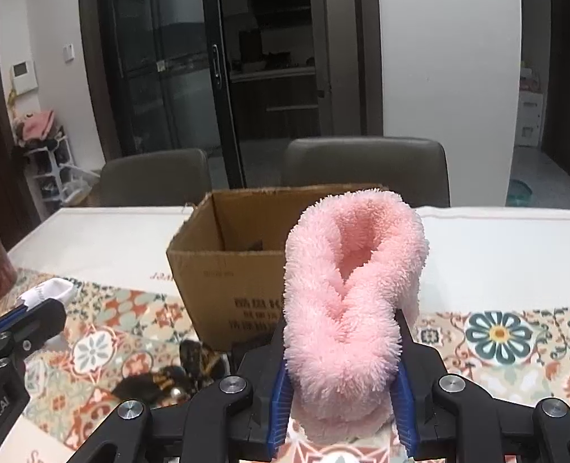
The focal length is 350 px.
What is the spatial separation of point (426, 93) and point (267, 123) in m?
2.449

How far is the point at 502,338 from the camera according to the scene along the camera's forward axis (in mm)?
348

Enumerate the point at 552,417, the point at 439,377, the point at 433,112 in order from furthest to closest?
the point at 433,112 → the point at 439,377 → the point at 552,417

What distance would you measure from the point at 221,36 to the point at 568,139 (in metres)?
2.889

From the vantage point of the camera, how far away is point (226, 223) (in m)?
0.478

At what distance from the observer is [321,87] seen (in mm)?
1611

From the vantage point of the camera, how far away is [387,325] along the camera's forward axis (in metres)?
0.092

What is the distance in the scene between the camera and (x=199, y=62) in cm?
153.8

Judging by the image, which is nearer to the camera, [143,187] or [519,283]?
[519,283]

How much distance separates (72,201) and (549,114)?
4.018 metres

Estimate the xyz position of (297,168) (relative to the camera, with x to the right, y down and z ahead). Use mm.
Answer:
(27, -143, 777)

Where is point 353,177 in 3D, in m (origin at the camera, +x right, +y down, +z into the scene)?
(0.149, -0.118, 0.742)

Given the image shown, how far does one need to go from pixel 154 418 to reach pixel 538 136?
3.878 metres

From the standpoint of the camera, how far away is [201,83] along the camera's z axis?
160.0cm

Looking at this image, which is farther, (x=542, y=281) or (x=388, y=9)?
(x=388, y=9)

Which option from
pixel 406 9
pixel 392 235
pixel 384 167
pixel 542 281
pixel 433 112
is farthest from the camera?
pixel 433 112

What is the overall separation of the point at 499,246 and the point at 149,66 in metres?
1.806

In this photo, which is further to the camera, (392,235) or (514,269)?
(514,269)

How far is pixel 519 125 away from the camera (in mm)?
2788

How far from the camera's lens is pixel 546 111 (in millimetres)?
2609

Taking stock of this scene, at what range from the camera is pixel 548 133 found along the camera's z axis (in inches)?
102.17

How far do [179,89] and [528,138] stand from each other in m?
3.250

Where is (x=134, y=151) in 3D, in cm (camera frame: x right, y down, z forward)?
(-91.5, -46.7, 190.8)
